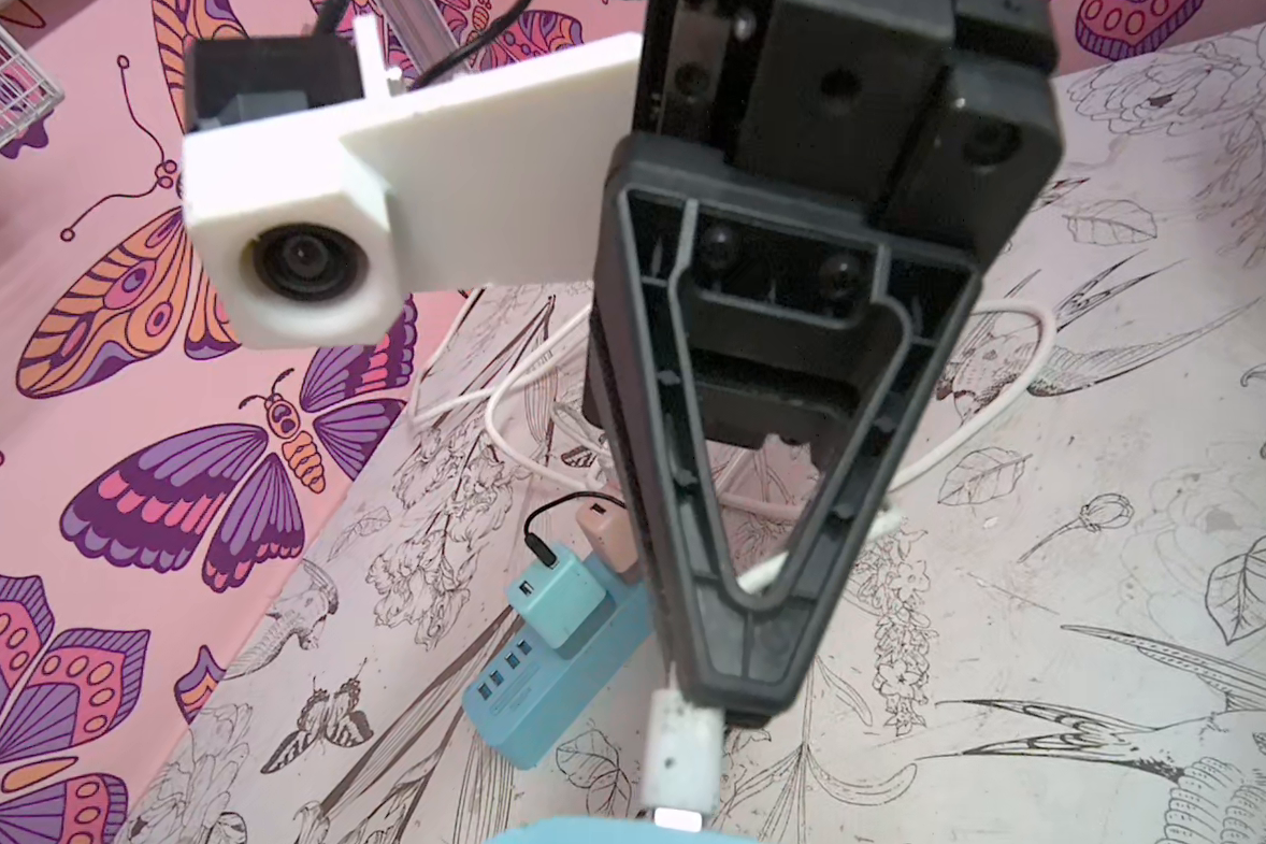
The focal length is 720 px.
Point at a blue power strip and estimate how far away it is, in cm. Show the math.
Position in the image: (533, 689)
Edges: (523, 628), (597, 693)
Span in pixels = sqrt((597 - 523)**2 + (693 - 628)**2) = 98 px
True span ~ 5.5 cm
Distance = focal length * true span / span in pixels = 720 * 5.5 / 98 = 40.4 cm
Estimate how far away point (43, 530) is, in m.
0.525
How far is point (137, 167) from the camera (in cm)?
57.2
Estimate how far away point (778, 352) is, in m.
0.128
